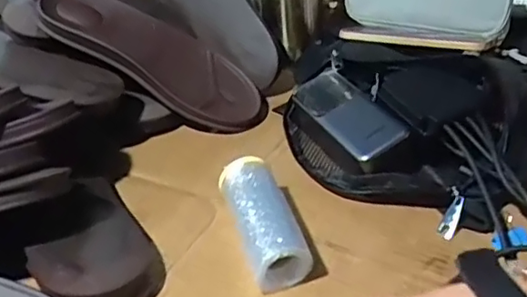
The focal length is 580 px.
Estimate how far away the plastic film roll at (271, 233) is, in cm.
45.7
